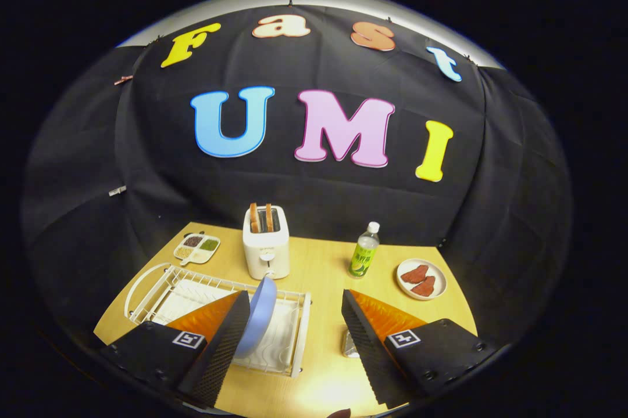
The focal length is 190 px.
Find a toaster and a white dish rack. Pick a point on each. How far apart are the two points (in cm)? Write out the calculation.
Toaster: pixel (266, 247), depth: about 46.3 cm
White dish rack: pixel (185, 290), depth: about 43.9 cm
Offset across the image: about 29.5 cm
Depth offset = 46.3 - 43.9 = 2.4 cm
Straight-line distance = sqrt(offset across the image^2 + depth offset^2) = sqrt(29.5^2 + 2.4^2) = 29.6 cm
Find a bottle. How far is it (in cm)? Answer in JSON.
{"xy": [364, 251], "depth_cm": 49.8}
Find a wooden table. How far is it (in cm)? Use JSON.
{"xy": [324, 273], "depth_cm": 57.4}
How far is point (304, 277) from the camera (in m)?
0.555
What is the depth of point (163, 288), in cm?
42.3
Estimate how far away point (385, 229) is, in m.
0.828
